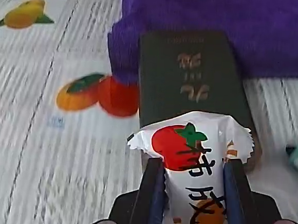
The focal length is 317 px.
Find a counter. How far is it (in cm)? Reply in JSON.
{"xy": [8, 101], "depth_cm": 27.7}
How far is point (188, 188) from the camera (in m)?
0.112
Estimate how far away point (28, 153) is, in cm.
24.3
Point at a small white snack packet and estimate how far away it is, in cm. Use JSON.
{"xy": [194, 173], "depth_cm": 11.2}
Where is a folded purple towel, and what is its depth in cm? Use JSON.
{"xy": [250, 14], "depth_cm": 39.7}
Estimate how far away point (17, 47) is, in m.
0.327
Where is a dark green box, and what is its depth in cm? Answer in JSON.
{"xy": [188, 75], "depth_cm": 23.4}
